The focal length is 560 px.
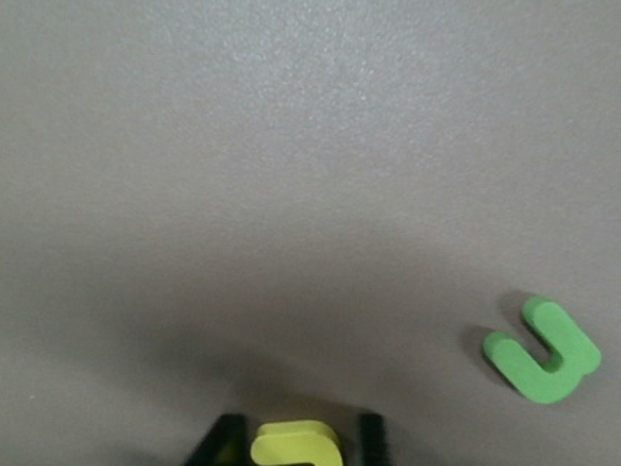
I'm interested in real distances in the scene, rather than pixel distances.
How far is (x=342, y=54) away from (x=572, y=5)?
0.06m

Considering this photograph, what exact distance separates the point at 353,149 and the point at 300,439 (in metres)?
0.08

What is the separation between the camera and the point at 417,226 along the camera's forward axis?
0.15 m

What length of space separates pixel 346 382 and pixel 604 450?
0.08 m

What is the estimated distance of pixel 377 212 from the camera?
14.8cm

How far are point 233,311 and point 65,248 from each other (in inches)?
1.85

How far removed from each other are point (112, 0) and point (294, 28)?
0.152 feet

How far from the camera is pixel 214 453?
13.8 cm

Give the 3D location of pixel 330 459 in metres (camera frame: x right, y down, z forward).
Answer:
(0.005, 0.060, 0.148)

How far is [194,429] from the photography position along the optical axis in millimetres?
155

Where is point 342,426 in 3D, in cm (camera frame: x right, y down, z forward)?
(0.9, 5.3, 15.4)

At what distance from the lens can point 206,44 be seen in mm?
143

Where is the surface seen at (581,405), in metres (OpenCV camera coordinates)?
(0.076, 0.048, 0.153)

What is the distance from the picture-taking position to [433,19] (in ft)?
0.47

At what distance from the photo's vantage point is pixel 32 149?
0.15m

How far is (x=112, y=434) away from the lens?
0.509 ft

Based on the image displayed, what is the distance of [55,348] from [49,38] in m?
0.08

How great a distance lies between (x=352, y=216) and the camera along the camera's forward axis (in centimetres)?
14.8
